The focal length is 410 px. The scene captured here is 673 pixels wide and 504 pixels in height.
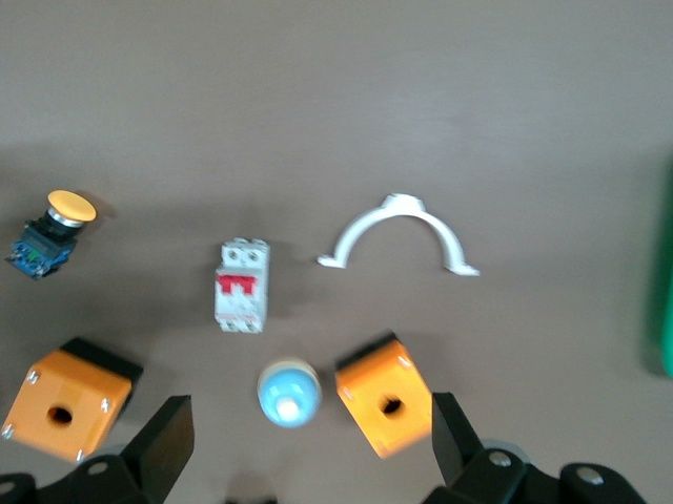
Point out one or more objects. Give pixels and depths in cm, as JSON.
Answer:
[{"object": "blue-topped button", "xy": [290, 395], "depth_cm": 39.1}, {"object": "orange box", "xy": [384, 406], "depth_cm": 37.8}]

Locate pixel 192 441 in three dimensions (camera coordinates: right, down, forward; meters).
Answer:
(-0.054, 0.070, 0.150)

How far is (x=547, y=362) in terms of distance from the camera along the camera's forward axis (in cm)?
44.6

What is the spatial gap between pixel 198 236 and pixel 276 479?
28.6 cm

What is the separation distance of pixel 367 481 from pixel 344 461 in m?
0.039

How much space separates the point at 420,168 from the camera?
39.4 cm

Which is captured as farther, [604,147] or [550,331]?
[550,331]

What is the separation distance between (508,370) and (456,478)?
0.381m

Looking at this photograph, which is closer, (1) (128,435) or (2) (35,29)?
(2) (35,29)

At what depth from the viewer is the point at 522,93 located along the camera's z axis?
0.385 meters

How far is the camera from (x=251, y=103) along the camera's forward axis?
373 mm

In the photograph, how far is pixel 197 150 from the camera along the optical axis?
379 mm

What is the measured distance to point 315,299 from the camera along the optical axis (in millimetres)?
415

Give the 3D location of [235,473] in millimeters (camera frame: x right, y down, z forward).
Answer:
(-116, 246, 451)

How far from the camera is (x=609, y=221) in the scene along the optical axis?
0.417 metres

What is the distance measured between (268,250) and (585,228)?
32.5 centimetres

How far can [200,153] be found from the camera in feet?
1.246
